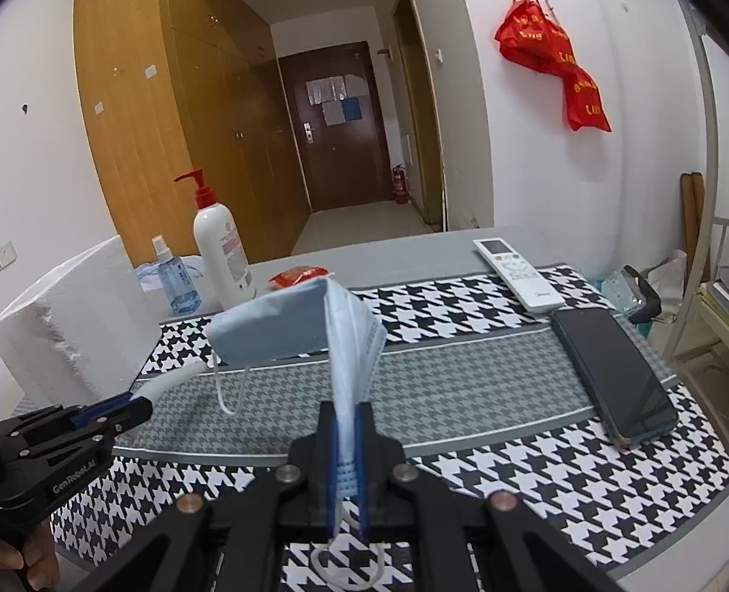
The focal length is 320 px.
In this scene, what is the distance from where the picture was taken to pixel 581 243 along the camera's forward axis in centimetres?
130.4

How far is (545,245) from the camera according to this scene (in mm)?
455

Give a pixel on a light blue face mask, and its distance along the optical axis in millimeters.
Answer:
(292,321), 157 millimeters

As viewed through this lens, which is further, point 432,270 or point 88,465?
point 432,270

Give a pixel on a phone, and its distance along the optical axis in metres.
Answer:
(610, 369), 0.207 metres

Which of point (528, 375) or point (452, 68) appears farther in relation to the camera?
point (452, 68)

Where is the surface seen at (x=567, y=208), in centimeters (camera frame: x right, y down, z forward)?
(93.1, -42.3, 122.4)

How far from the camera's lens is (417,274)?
421 mm

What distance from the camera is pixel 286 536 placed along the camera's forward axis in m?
0.060

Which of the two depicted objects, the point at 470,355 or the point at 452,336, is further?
the point at 452,336

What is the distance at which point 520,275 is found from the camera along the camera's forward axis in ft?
1.131

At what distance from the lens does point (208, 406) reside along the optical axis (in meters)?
0.263

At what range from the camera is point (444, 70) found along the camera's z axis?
1367 millimetres

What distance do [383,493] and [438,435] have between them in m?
0.154

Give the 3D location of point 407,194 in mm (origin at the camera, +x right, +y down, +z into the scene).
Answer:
(511, -1189, 3589)

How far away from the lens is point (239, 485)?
0.617 feet

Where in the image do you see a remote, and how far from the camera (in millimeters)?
(516, 272), 354 millimeters

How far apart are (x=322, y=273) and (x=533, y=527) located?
392 millimetres

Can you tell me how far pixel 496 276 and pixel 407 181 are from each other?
11.109 feet

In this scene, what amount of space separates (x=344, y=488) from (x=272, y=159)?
9.328ft
